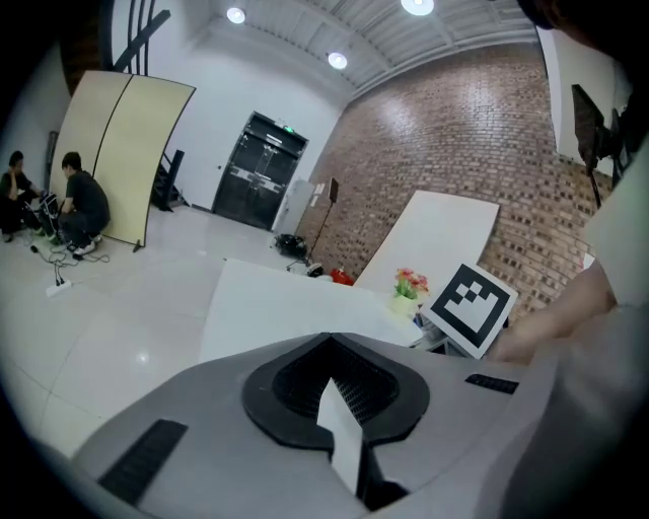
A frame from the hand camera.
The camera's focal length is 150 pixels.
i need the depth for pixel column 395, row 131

Around 202 cm.

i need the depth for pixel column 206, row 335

Around 17 cm.

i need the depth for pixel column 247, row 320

Around 24 cm.

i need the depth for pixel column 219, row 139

Around 307 cm.

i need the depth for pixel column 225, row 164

Around 346 cm.

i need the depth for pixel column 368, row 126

Around 271 cm.

